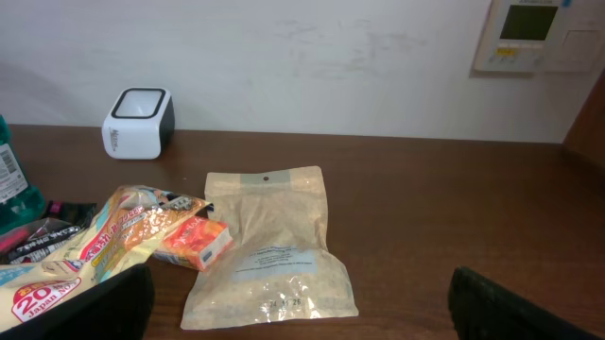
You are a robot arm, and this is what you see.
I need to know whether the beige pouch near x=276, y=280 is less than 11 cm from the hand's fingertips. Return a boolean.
False
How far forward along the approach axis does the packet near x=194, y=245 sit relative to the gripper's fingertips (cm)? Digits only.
16.6
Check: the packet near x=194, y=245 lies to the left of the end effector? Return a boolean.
True
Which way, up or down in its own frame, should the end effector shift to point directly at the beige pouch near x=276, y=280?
down
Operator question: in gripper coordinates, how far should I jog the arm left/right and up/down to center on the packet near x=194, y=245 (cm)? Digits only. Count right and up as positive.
-10.3, -11.8
